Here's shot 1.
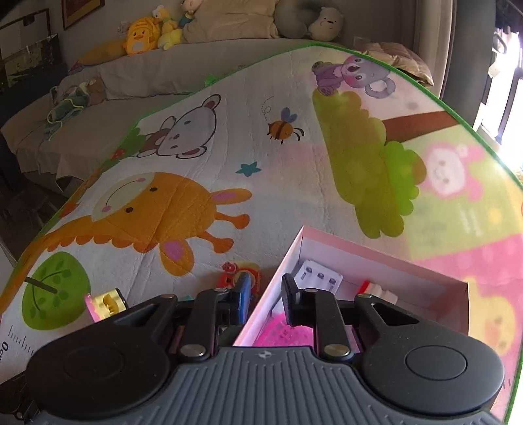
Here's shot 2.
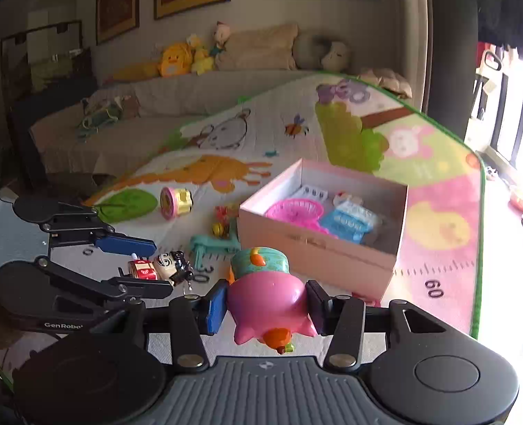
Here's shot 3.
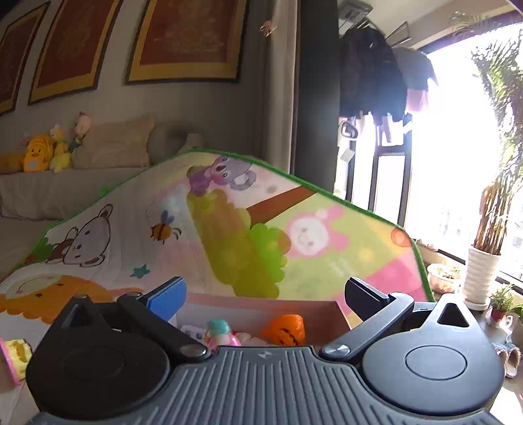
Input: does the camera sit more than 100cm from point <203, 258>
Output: no
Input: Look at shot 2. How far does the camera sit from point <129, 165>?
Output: roughly 106.2cm
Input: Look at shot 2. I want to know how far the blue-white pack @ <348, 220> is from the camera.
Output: roughly 33.0cm
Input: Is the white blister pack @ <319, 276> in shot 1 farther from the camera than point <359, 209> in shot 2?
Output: no
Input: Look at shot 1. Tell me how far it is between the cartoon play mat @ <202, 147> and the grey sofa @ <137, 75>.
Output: roughly 106.9cm
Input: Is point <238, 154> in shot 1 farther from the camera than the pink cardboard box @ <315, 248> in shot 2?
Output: yes
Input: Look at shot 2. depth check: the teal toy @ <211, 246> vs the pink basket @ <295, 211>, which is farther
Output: the pink basket
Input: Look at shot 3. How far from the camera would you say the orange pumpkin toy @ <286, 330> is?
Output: roughly 25.7cm
